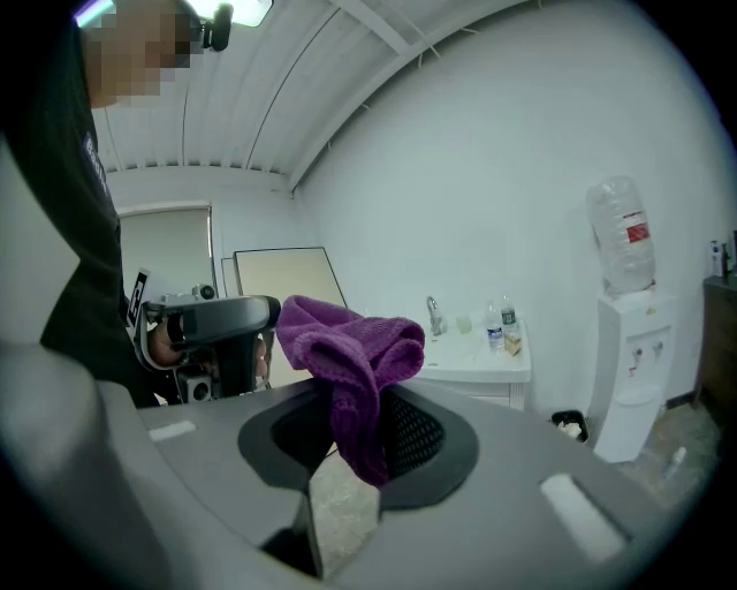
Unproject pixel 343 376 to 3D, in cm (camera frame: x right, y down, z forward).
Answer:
(-1.2, 4.3, 8.3)

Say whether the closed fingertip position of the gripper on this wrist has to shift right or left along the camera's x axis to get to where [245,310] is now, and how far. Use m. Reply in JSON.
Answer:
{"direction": "left", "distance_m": 0.082}

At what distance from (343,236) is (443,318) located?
118.5 cm

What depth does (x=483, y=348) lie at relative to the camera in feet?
2.36

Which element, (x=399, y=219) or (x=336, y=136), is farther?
(x=336, y=136)

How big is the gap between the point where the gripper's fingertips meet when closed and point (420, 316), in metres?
1.21

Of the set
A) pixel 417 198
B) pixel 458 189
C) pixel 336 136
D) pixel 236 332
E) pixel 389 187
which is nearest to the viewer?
pixel 236 332

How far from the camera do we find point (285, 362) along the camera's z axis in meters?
1.23

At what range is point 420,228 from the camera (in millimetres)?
1140

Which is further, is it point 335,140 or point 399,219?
point 335,140

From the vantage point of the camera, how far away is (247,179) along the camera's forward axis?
1640mm

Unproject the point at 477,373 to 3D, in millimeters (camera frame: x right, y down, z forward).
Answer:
(393, 293, 529)

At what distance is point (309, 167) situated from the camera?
6.333 feet

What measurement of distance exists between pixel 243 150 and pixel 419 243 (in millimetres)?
2107

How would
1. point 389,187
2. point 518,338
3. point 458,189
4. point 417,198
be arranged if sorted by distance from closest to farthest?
1. point 518,338
2. point 458,189
3. point 417,198
4. point 389,187

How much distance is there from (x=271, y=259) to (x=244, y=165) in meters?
1.34

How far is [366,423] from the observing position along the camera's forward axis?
3.39 inches

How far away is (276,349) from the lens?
4.027 feet

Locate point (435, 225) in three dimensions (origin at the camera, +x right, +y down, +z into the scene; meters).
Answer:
(0.453, -0.442, 1.065)

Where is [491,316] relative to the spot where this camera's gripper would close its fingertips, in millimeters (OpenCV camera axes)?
(529, 49, 533)

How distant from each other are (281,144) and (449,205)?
191.3cm

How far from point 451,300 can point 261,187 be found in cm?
243.6

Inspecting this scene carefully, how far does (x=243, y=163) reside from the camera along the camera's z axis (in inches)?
59.32

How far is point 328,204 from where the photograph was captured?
5.782ft

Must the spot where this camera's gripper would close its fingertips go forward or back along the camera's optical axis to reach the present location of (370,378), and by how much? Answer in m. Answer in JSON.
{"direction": "back", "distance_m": 0.022}

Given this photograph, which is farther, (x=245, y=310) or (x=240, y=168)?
(x=240, y=168)

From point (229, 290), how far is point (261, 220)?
910 millimetres
